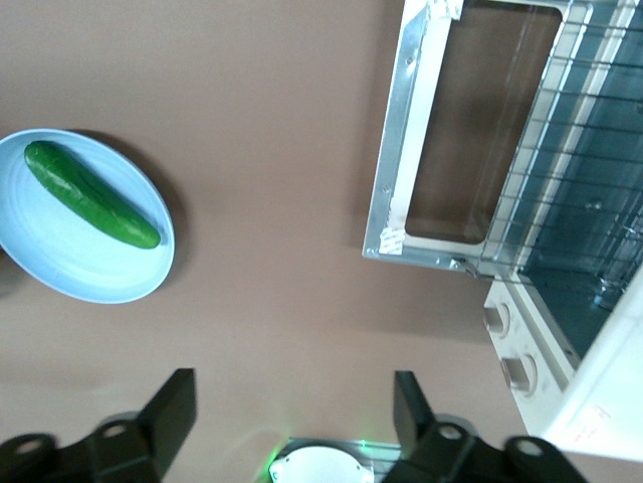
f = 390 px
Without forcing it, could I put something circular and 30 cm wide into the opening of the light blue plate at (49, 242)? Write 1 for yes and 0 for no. 0
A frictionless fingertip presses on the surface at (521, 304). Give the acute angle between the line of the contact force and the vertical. 86 deg
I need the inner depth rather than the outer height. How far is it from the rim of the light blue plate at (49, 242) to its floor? 2 cm
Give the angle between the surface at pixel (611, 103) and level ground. 2 deg
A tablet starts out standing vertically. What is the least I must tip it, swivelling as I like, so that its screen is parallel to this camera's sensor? 60 deg
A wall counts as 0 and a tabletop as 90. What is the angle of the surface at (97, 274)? 76 deg
